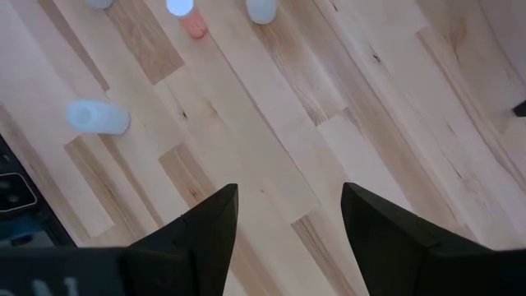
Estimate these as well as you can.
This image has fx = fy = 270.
Looking at the orange vial, you'd find the gripper off to the right in this shot.
Side of the gripper the stubby white bottle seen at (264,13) is on (as seen in the image): left
